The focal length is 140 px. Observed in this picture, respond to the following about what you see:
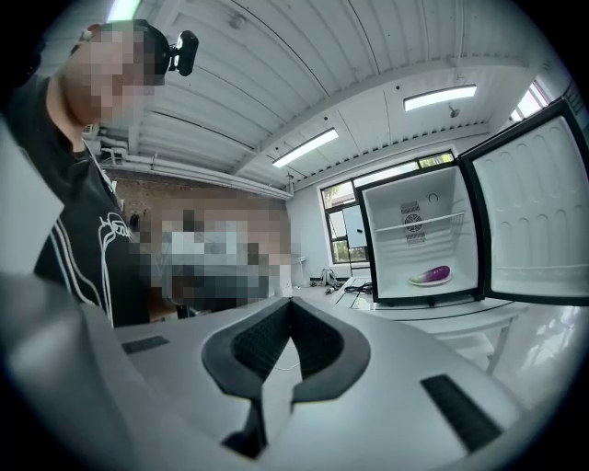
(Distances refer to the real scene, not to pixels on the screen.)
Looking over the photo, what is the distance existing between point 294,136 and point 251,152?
768 mm

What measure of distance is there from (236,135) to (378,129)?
2.48 meters

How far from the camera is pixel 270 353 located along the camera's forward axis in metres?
0.07

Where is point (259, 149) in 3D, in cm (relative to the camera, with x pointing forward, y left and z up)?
(214.9, 60.1, 141.6)

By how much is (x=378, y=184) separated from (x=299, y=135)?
2.20m

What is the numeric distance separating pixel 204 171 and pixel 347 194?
3233 mm

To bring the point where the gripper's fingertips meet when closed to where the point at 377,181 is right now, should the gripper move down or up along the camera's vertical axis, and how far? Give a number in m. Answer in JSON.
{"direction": "up", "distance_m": 0.239}

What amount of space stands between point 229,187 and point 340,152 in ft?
8.14

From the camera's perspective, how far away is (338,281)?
3135 millimetres

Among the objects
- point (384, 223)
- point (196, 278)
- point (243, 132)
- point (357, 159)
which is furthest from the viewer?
point (357, 159)

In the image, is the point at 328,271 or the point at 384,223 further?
the point at 328,271

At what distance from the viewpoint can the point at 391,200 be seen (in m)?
0.56

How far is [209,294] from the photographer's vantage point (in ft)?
0.44

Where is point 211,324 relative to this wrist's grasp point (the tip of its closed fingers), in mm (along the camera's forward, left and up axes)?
(-47, 37, 3)

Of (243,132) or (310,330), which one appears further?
(243,132)

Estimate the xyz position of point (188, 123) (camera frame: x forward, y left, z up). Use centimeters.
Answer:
(132.4, 144.4, 147.6)

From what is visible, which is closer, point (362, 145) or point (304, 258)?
point (362, 145)

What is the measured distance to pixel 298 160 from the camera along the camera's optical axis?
9.418 ft

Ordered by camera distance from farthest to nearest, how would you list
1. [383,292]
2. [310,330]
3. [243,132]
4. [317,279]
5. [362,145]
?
[317,279] → [362,145] → [243,132] → [383,292] → [310,330]

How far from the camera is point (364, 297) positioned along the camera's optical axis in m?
0.57

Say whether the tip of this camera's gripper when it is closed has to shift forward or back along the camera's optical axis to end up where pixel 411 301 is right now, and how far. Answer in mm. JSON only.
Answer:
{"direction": "forward", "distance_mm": 270}

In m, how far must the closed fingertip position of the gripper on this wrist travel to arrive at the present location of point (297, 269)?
3.45

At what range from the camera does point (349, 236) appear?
112.43 inches

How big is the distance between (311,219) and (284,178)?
132.1 centimetres

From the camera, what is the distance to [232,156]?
92.59 inches

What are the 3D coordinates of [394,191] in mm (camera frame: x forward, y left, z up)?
(482, -408, 162)

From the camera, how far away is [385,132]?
2.02 m
